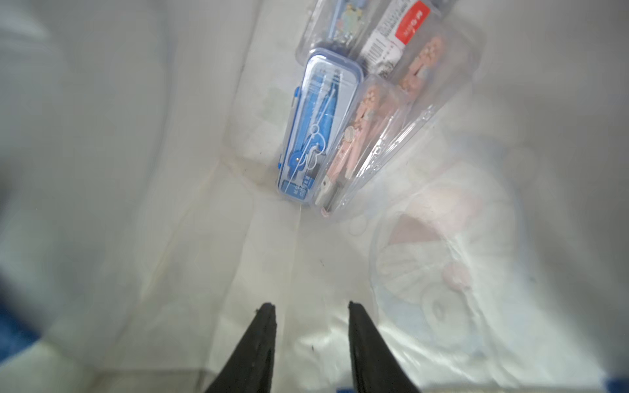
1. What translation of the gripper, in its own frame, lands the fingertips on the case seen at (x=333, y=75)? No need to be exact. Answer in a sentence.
Head 15 mm to the right, 88 mm up and 132 mm forward.
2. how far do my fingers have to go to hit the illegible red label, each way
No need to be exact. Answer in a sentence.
You'd move 69 mm to the right, 119 mm up and 129 mm forward.
